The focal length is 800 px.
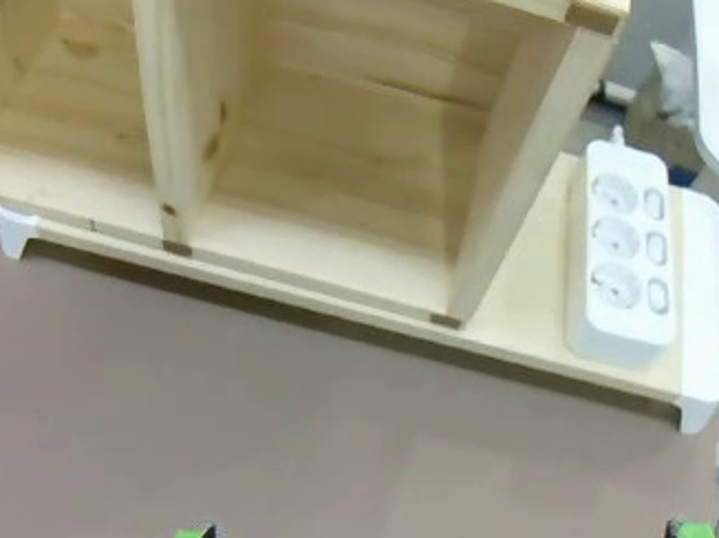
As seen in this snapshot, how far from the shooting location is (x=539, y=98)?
0.364 meters

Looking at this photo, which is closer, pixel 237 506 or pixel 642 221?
pixel 237 506

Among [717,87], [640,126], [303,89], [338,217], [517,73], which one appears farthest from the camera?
[640,126]

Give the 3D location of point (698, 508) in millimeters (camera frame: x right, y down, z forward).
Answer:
(256, 180, 549)

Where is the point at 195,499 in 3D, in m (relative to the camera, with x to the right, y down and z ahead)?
(-0.112, 0.152, 0.512)

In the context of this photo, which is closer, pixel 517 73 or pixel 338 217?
pixel 517 73

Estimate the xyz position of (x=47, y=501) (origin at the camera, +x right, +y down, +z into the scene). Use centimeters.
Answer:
(-21.4, 15.3, 49.7)

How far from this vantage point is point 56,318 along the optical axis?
0.566 m

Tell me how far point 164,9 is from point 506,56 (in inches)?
11.16

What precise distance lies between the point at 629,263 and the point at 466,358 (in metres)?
0.140

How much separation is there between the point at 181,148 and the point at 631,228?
0.323 meters

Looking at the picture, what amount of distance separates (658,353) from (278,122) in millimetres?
324

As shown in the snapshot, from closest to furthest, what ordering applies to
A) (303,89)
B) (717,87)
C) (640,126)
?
(303,89), (717,87), (640,126)

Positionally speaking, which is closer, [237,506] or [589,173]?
[237,506]

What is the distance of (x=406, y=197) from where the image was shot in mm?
576

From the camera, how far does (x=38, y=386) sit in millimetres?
538

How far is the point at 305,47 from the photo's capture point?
599mm

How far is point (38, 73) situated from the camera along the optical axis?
1.959 ft

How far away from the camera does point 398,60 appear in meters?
0.592

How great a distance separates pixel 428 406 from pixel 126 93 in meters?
0.331

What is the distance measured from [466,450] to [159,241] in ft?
0.854

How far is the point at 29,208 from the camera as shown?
541 mm

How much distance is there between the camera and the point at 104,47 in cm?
61.3
